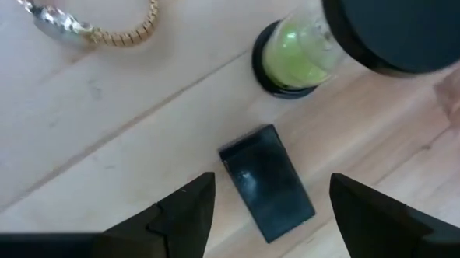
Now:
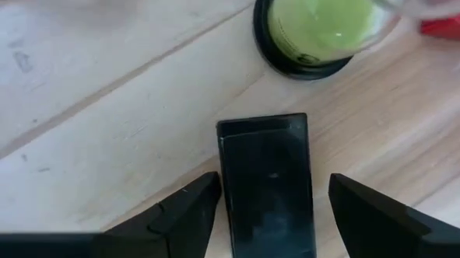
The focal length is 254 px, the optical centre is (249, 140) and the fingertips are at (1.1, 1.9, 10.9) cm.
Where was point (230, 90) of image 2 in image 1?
[238, 106]
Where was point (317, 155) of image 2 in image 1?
[300, 151]
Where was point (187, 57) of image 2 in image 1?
[207, 86]
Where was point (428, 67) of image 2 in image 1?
[373, 88]
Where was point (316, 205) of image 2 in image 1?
[305, 184]
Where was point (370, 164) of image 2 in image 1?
[337, 158]
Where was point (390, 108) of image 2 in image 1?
[350, 116]
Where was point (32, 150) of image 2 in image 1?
[101, 154]
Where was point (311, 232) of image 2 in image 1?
[308, 199]
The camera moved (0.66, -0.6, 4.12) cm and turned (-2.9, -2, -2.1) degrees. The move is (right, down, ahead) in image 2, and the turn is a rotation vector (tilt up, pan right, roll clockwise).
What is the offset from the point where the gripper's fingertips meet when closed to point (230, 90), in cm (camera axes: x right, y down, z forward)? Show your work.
Same point in image 1: (238, 106)
Lens distortion: small
Without the rotation = (238, 106) rotated by (2.9, 2, 2.1) degrees = (248, 93)
Parallax in x = 248 - 230 = 18 px
Pixels from centre = 248 - 249 = -1 px
Depth = (focal length * move right - pixels from centre * move ahead) / parallax = (254 * 0.66 - (-1) * 4.12) / 18 = (167.64 - (-4.12)) / 18 = 171.76 / 18 = 9.5 cm
Right of the camera = (x - centre x) * depth / focal length = (230 - 249) * 9.5 / 254 = -0.7 cm
Down from the camera = (y - centre y) * depth / focal length = (90 - 140) * 9.5 / 254 = -1.9 cm
From the fingertips = (right, down, depth) - fingertips = (-0.7, -1.9, 9.5) - (1.1, 1.9, 10.9) = (-1.8, -3.8, -1.4) cm
If I closed now, would that point be between the fingertips? no
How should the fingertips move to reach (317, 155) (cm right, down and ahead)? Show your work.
Same point in image 1: (300, 151)
Lens distortion: small
Without the rotation = (300, 151) rotated by (2.9, 2, 2.1) degrees = (309, 140)
Parallax in y = 140 - 155 = -15 px
Pixels from centre = 140 - 140 = 0 px
Depth = (focal length * move down - pixels from centre * move ahead) / parallax = (254 * (-0.6) - 0 * 4.12) / (-15) = (-152.4 - 0) / (-15) = -152.4 / (-15) = 10.2 cm
Right of the camera = (x - centre x) * depth / focal length = (317 - 249) * 10.2 / 254 = 2.7 cm
Down from the camera = (y - centre y) * depth / focal length = (155 - 140) * 10.2 / 254 = 0.6 cm
From the fingertips = (right, down, depth) - fingertips = (2.7, 0.6, 10.2) - (1.1, 1.9, 10.9) = (1.6, -1.3, -0.7) cm
If I closed now, would that point be between the fingertips? maybe
